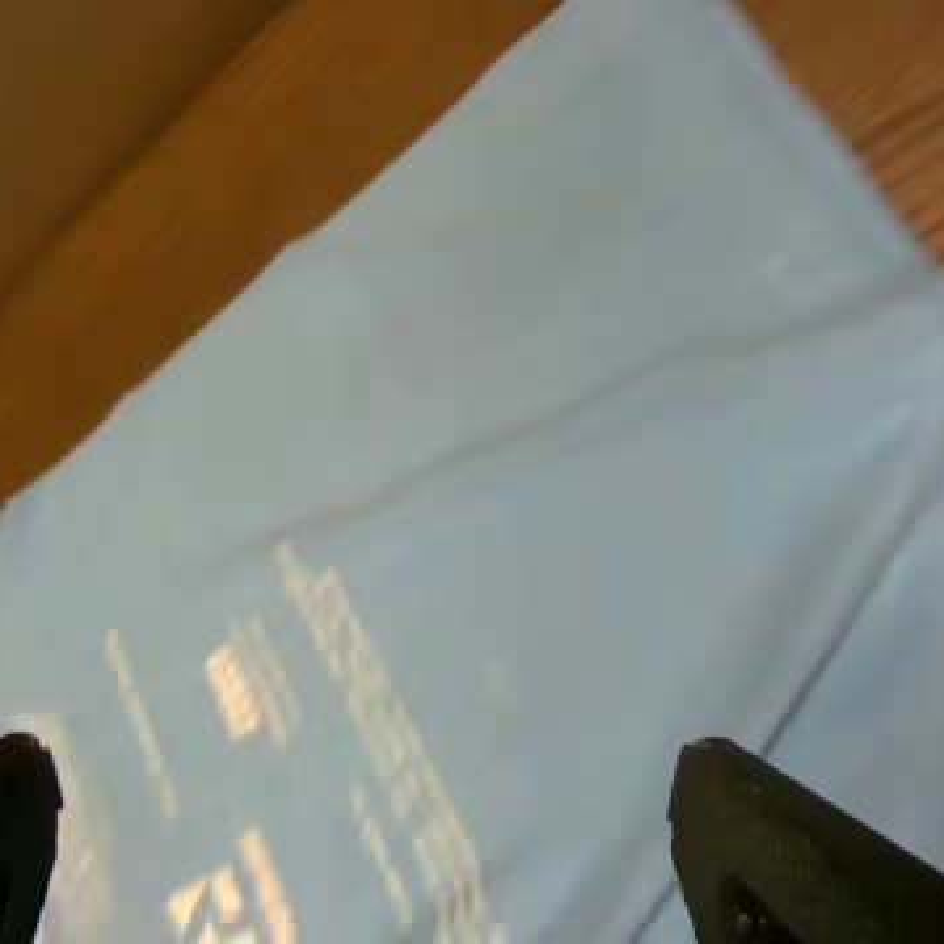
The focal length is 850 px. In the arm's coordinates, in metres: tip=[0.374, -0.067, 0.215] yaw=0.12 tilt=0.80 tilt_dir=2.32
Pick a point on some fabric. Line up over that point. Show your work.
Fabric: pixel (607, 475)
Going straight down, the gripper lands at: (716, 682)
Error right in the image ≈ -0.033 m
Error up in the image ≈ 0.074 m
Image right, in the arm's axes = (cos(yaw), sin(yaw)) = (cos(0.12), sin(0.12)) = (0.993, 0.120)
Image up, in the arm's axes = (-sin(yaw), cos(yaw)) = (-0.120, 0.993)
Move = error right × image right + error up × image up = -0.033 × (0.993, 0.120) + 0.074 × (-0.120, 0.993) = (-0.042, 0.070) m
New position = tip + move = (0.374, -0.067) + (-0.042, 0.070) = (0.332, 0.003) m
Distance to move = √((-0.042)² + 0.070²) = 0.082 m
Lined up before moving (within 0.02 m)? 0.082 ≥ 0.02, so no
